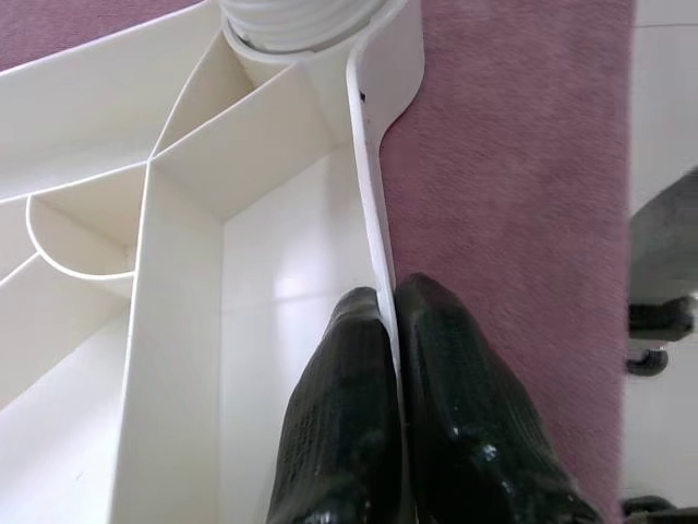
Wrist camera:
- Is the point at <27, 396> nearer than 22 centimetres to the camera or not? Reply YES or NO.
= YES
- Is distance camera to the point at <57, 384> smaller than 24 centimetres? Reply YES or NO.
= YES
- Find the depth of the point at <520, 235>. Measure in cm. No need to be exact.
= 13
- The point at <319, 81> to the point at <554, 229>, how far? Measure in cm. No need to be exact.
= 8
